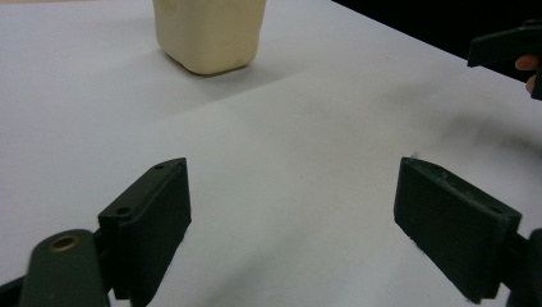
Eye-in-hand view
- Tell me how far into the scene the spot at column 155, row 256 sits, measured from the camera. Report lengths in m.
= 0.073
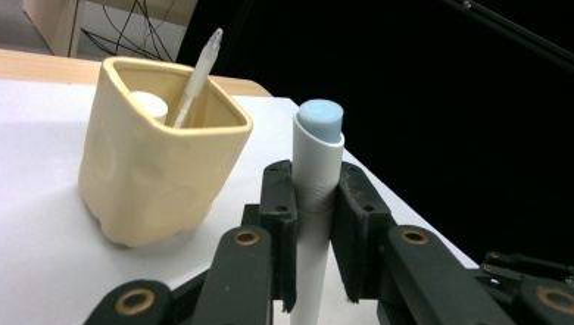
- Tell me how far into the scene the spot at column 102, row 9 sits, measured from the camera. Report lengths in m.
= 2.048
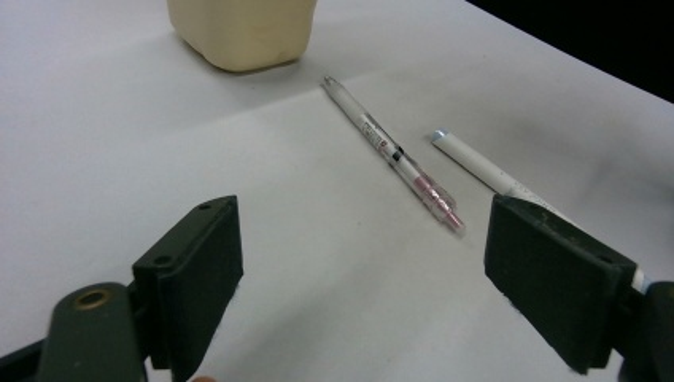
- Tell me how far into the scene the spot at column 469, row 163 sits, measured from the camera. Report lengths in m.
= 0.224
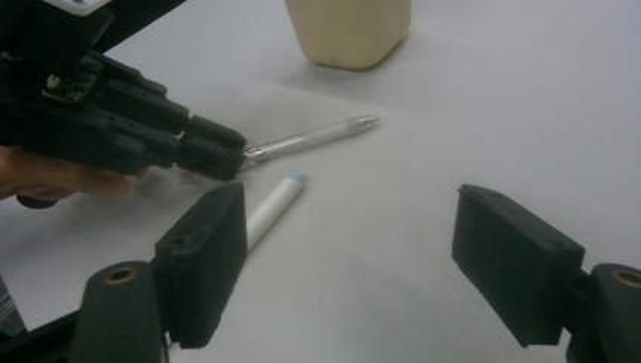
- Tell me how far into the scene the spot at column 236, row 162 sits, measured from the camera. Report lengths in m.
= 0.218
